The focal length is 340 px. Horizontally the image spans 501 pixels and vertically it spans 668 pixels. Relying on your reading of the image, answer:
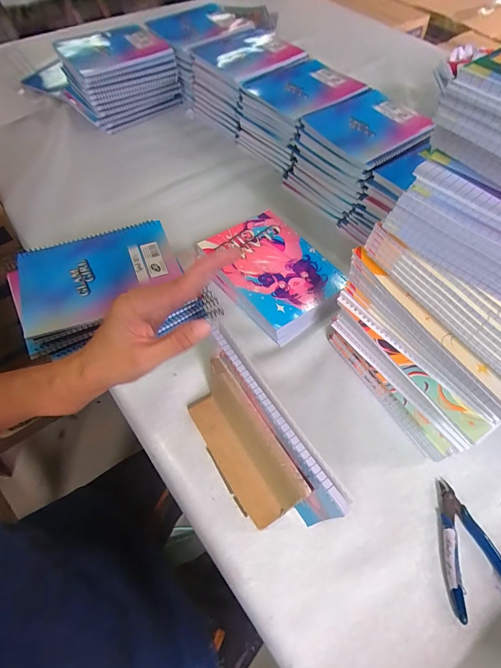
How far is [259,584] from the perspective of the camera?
0.345m

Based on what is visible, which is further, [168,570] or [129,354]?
[168,570]

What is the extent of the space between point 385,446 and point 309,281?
0.247m

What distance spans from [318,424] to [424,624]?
8.41 inches

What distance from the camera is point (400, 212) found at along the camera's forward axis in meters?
0.272

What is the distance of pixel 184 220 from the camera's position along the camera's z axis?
2.138 ft

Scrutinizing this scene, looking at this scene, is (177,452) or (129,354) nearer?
(129,354)

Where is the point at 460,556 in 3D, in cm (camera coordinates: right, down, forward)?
(22.2, 23.5, 35.9)

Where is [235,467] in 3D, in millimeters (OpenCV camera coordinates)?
(-18, 153, 390)

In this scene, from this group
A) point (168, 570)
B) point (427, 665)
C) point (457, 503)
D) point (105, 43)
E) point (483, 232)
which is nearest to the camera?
point (483, 232)

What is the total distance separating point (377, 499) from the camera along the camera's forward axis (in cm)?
39.0

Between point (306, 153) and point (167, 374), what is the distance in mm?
471

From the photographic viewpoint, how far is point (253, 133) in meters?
0.705

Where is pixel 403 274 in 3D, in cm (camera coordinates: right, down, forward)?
(13.9, -5.4, 30.9)

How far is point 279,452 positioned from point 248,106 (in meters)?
0.669

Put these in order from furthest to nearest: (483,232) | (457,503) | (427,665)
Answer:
(457,503), (427,665), (483,232)

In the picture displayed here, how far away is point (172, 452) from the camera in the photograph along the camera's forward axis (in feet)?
1.348

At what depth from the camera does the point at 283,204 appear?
0.657 metres

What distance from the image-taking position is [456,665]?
318 millimetres

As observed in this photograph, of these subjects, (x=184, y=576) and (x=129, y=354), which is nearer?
(x=129, y=354)

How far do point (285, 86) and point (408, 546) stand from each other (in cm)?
77.4

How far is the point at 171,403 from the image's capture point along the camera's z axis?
0.440m

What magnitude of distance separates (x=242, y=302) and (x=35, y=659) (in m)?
0.396
